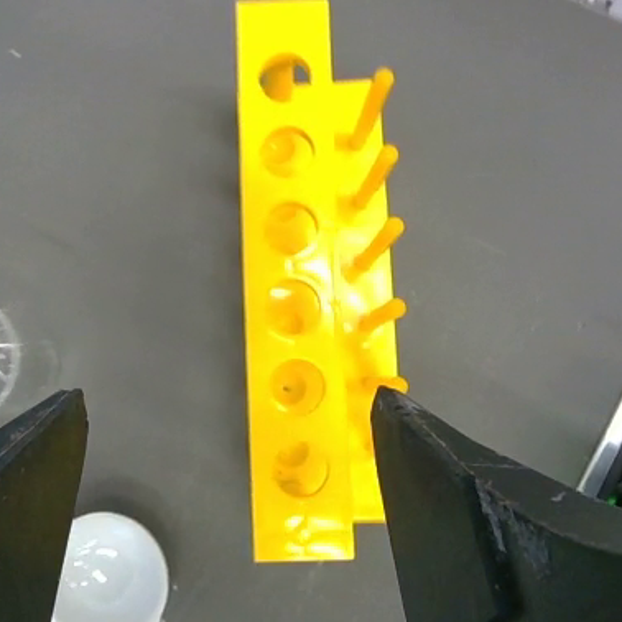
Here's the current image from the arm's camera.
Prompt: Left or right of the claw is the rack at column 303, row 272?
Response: right

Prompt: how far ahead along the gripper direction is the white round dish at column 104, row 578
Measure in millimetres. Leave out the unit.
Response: 28

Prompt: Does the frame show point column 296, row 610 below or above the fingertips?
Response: below

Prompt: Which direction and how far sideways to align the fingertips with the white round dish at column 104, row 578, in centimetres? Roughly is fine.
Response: left: 6

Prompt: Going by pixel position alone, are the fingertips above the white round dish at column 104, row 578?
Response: yes

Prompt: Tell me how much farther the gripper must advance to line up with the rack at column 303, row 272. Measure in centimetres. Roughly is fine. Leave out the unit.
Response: 10

